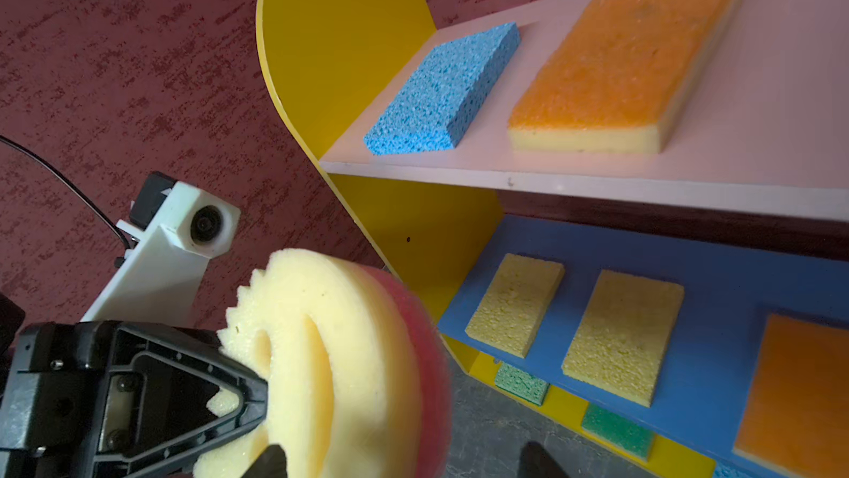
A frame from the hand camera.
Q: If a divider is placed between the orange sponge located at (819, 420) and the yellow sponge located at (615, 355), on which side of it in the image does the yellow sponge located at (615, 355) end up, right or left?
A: left
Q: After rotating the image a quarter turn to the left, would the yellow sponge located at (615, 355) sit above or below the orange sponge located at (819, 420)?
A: below
